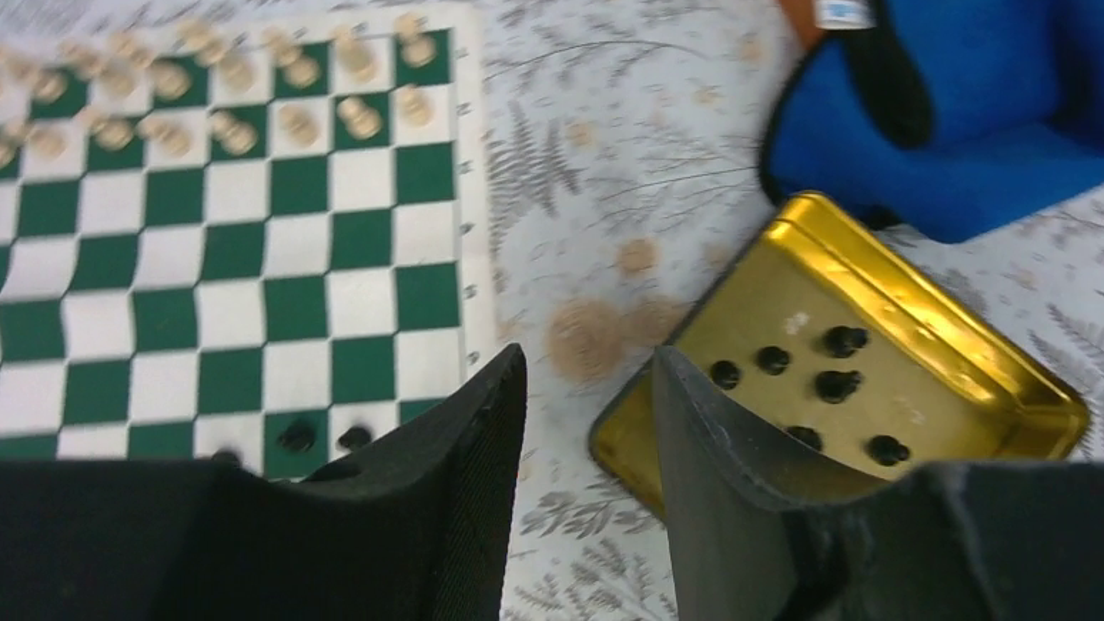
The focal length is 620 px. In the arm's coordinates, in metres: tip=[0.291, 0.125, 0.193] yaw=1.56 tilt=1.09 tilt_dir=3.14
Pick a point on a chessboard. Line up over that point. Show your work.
Chessboard: at (241, 310)
Spot straight below the gripper: (602, 393)
Gap right in the picture ≈ -0.202 m
Gap up in the picture ≈ 0.047 m
Picture right, in the arm's axes = (cos(yaw), sin(yaw)) = (cos(1.56), sin(1.56)) = (0.011, 1.000)
Picture up, in the arm's axes = (-sin(yaw), cos(yaw)) = (-1.000, 0.011)
Move = gap right × picture right + gap up × picture up = -0.202 × (0.011, 1.000) + 0.047 × (-1.000, 0.011) = (-0.049, -0.201) m
Target = tip + move = (0.291, 0.125) + (-0.049, -0.201) = (0.242, -0.076) m
Distance to move = √((-0.049)² + (-0.201)²) = 0.207 m
Lined up already (within 0.02 m)? 0.207 ≥ 0.02, so no
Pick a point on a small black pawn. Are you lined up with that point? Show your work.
Small black pawn: at (295, 438)
Spot straight below the gripper: (602, 393)
Gap right in the picture ≈ -0.162 m
Gap up in the picture ≈ -0.024 m
Picture right, in the arm's axes = (cos(yaw), sin(yaw)) = (cos(1.56), sin(1.56)) = (0.011, 1.000)
Picture up, in the arm's axes = (-sin(yaw), cos(yaw)) = (-1.000, 0.011)
Move = gap right × picture right + gap up × picture up = -0.162 × (0.011, 1.000) + (-0.024) × (-1.000, 0.011) = (0.022, -0.162) m
Target = tip + move = (0.291, 0.125) + (0.022, -0.162) = (0.313, -0.037) m
Distance to move = √(0.022² + (-0.162)²) = 0.163 m
Lined up (within 0.02 m)? 0.163 ≥ 0.02, so no
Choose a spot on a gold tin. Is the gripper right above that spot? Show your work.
Gold tin: at (959, 396)
Spot straight below the gripper: (602, 393)
Gap right in the picture ≈ 0.191 m
Gap up in the picture ≈ -0.004 m
Picture right, in the arm's axes = (cos(yaw), sin(yaw)) = (cos(1.56), sin(1.56)) = (0.011, 1.000)
Picture up, in the arm's axes = (-sin(yaw), cos(yaw)) = (-1.000, 0.011)
Move = gap right × picture right + gap up × picture up = 0.191 × (0.011, 1.000) + (-0.004) × (-1.000, 0.011) = (0.006, 0.191) m
Target = tip + move = (0.291, 0.125) + (0.006, 0.191) = (0.297, 0.316) m
Distance to move = √(0.006² + 0.191²) = 0.191 m
Lined up (within 0.02 m)? 0.191 ≥ 0.02, so no
